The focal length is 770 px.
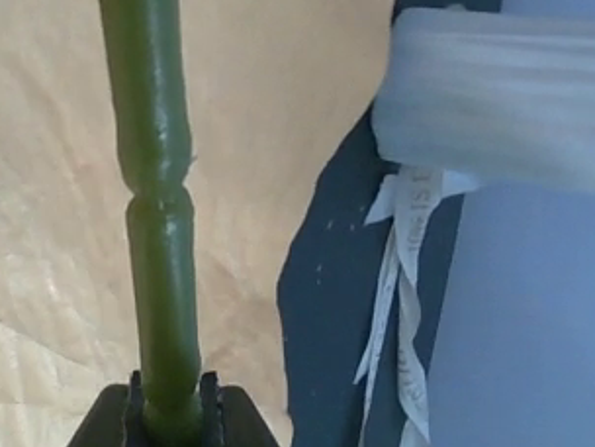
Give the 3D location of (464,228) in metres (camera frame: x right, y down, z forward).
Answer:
(0.134, 0.002, 0.664)

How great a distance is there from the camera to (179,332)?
81 millimetres

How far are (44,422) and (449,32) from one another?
26.5 centimetres

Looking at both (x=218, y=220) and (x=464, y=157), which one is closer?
(x=218, y=220)

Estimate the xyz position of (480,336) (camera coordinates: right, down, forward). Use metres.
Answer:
(0.142, 0.088, 0.653)

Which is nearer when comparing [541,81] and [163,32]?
[163,32]

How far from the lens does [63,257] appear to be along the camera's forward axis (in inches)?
7.45

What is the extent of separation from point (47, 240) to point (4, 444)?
0.166ft

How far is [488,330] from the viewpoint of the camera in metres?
0.65

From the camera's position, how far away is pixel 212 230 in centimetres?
26.3

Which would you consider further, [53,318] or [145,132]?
[53,318]

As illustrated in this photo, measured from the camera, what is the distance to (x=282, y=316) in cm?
33.8

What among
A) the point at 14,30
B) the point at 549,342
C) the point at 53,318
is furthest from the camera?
the point at 549,342

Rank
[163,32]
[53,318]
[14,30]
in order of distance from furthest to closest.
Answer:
[53,318] → [14,30] → [163,32]

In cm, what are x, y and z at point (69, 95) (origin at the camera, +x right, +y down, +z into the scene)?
(-5.7, -3.2, 18.3)

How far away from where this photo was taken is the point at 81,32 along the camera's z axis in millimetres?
183

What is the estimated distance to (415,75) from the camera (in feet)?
1.24

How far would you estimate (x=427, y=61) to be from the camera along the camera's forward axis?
0.37m

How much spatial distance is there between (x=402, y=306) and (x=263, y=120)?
0.24 m

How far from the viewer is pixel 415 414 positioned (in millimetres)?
539

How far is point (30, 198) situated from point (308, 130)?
0.16 m

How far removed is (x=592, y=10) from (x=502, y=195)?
16.6 cm

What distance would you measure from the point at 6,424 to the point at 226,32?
135 mm
